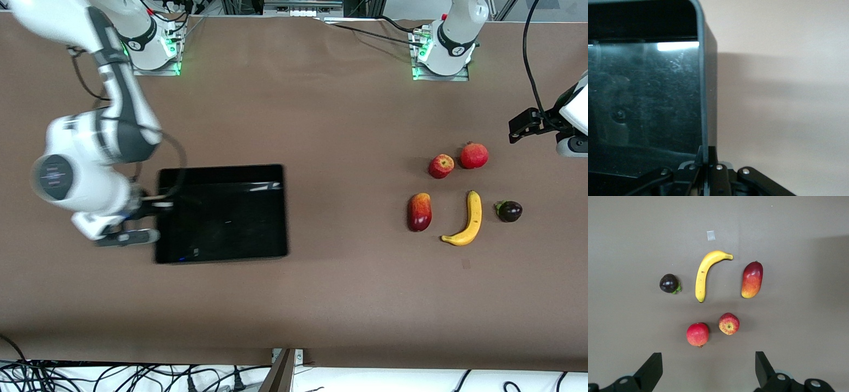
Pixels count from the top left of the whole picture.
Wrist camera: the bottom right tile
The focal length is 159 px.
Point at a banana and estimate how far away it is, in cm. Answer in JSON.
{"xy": [701, 277], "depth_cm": 51.3}
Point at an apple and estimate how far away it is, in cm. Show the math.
Position in the image: (729, 323)
Edge pixels: (721, 316), (736, 331)
Span in pixels = √((736 − 721)² + (331 − 316)²) = 21 px
Actual span ≈ 7.0 cm
Depth = focal length × actual span ÷ span in pixels = 159 × 7.0 ÷ 21 = 53.0 cm
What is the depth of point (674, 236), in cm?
52.4
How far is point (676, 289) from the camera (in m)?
0.536
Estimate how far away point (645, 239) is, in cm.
52.9
